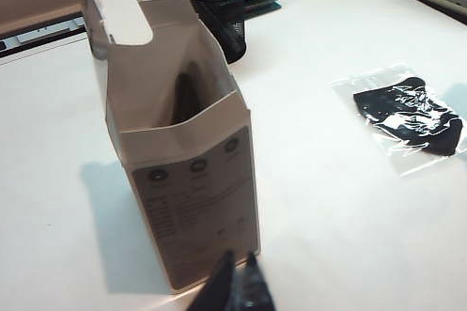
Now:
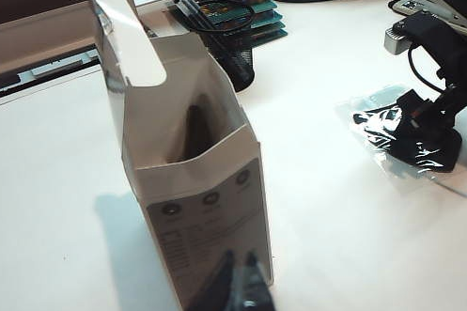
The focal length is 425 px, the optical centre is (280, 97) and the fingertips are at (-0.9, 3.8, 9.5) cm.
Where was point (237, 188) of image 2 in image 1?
[225, 156]
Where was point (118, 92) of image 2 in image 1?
[104, 59]
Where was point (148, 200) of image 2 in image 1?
[134, 165]
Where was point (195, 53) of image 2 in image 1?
[185, 18]
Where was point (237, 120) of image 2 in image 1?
[227, 89]
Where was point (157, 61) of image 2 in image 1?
[143, 19]
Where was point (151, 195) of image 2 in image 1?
[136, 160]
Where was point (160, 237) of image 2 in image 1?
[145, 203]
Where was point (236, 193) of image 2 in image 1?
[224, 161]
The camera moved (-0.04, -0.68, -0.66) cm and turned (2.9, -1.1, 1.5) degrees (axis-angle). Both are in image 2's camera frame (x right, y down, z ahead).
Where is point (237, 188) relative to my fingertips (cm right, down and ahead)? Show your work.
Same point in image 1: (225, 156)
Lens distortion: small
Corrected for the turn = (225, 156) rotated by (-2.9, 1.1, -1.5) degrees = (235, 179)
Shift in y = 179 − 188 = -9 px, too small to triangulate
Estimated depth ≈ 26.5 cm
Right of the camera = (x − centre x) × depth ÷ focal length = (237 − 280) × 26.5 ÷ 425 = -2.7 cm
Down from the camera = (y − centre y) × depth ÷ focal length = (188 − 97) × 26.5 ÷ 425 = 5.7 cm
Offset = (right, down, depth) − fingertips = (-2.7, 5.7, 26.5) − (-0.9, 3.8, 9.5) = (-1.8, 1.9, 17.0) cm
If I closed now, would that point be between the fingertips? no
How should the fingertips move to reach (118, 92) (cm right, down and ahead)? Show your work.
Same point in image 1: (104, 59)
Lens distortion: small
Corrected for the turn = (104, 59) rotated by (-2.9, 1.1, -1.5) degrees = (113, 85)
Shift in y = 85 − 92 = -7 px, too small to triangulate
Estimated depth ≈ 21.6 cm
Right of the camera = (x − centre x) × depth ÷ focal length = (118 − 280) × 21.6 ÷ 425 = -8.2 cm
Down from the camera = (y − centre y) × depth ÷ focal length = (92 − 97) × 21.6 ÷ 425 = -0.3 cm
Offset = (right, down, depth) − fingertips = (-8.2, -0.3, 21.6) − (-0.9, 3.8, 9.5) = (-7.3, -4.1, 12.1) cm
If I closed now, would that point be between the fingertips? no
